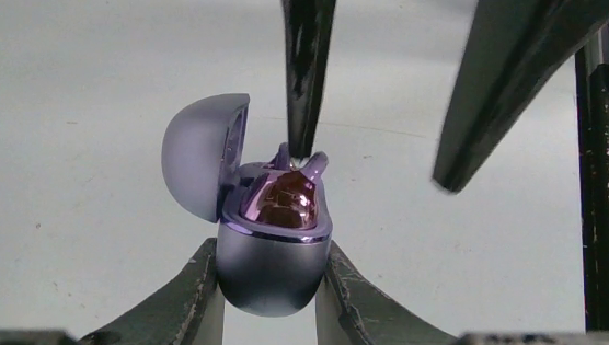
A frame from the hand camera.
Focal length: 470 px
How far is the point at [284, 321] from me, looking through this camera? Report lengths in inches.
Approx. 3.3 in
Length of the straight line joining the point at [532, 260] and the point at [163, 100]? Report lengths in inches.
Approx. 14.1 in
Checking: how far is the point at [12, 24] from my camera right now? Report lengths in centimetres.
Approx. 49.5 cm
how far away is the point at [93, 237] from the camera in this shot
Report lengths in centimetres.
Approx. 39.1 cm
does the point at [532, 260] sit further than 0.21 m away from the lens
Yes
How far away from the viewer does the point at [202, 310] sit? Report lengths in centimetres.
Approx. 8.9 cm
